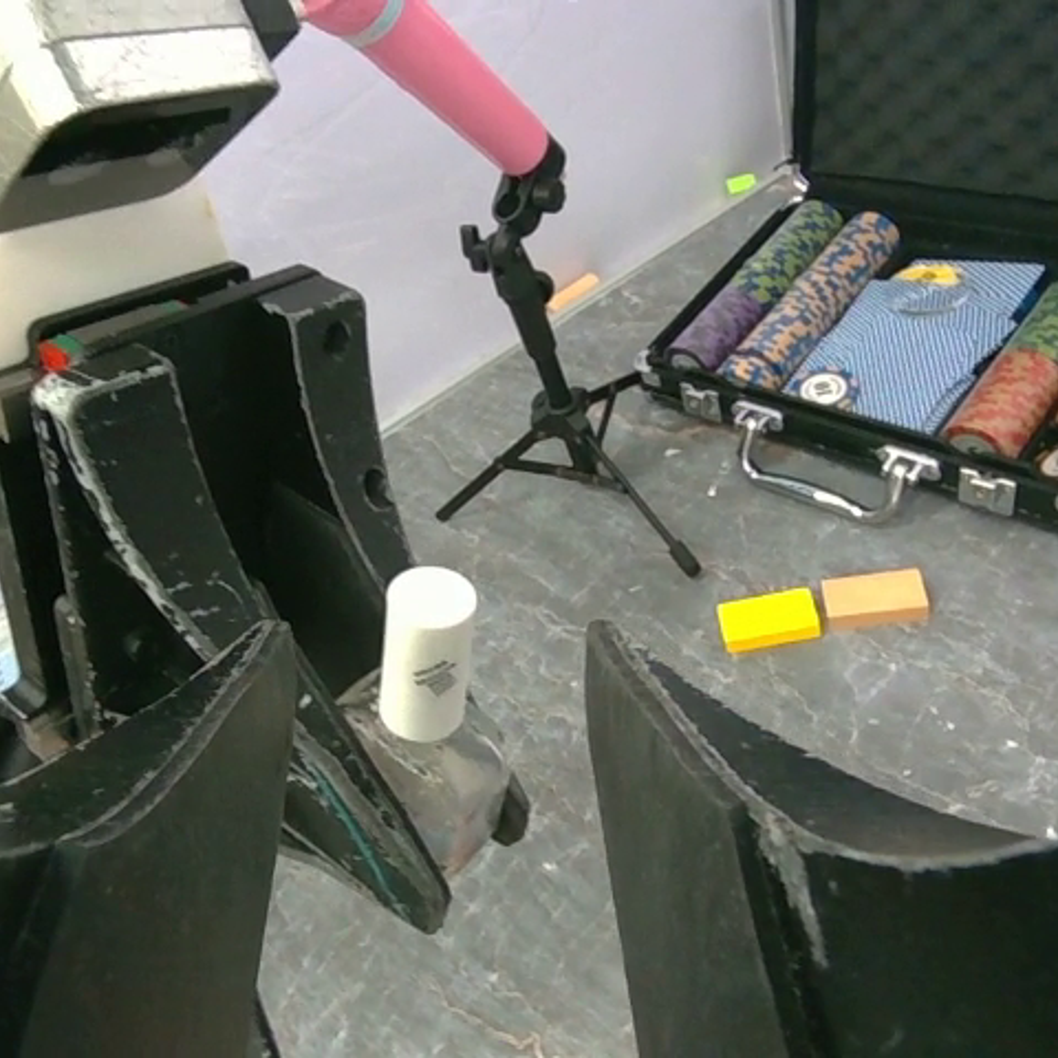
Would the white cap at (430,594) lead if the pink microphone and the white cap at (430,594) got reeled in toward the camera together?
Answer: yes
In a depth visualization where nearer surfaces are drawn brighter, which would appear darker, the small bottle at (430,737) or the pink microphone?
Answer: the pink microphone
